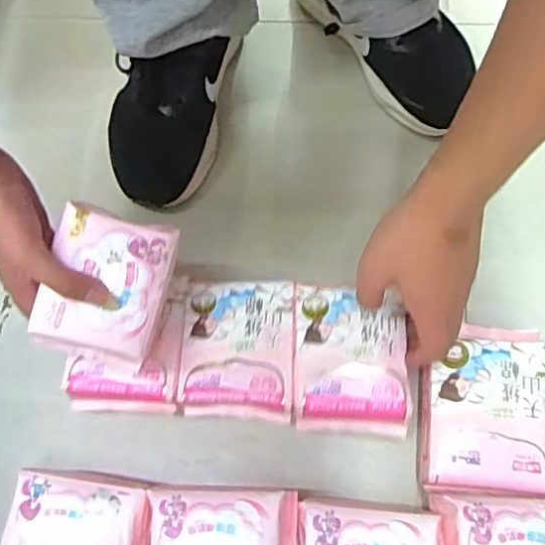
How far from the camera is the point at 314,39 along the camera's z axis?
2.182ft

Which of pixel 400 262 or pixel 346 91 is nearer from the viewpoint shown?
pixel 400 262

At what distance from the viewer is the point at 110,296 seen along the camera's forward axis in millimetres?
419

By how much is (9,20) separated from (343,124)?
17.11 inches

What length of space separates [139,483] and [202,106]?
0.365 m

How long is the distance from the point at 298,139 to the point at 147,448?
1.170 ft

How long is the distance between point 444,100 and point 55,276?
430 millimetres

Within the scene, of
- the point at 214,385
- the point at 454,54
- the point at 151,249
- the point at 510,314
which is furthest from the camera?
the point at 454,54

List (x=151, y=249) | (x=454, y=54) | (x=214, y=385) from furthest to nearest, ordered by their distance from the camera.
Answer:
1. (x=454, y=54)
2. (x=214, y=385)
3. (x=151, y=249)

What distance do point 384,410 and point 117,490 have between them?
218 millimetres

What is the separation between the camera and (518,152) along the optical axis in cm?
33.3

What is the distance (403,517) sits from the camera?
1.335ft

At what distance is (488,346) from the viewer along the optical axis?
48.2 cm

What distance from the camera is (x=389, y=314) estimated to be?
0.487 metres

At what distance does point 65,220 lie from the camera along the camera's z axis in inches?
16.37

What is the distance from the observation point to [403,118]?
0.619 metres

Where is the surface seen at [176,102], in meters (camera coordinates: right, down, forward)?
(-0.096, -0.168, 0.578)

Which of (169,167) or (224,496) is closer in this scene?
(224,496)

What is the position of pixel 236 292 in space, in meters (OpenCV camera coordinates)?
(-0.032, 0.018, 0.508)

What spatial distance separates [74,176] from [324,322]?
12.88 inches

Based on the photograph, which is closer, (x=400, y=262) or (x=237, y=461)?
(x=400, y=262)

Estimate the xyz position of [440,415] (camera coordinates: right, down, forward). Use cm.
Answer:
(13.6, 11.6, 46.0)

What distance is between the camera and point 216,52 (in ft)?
1.950
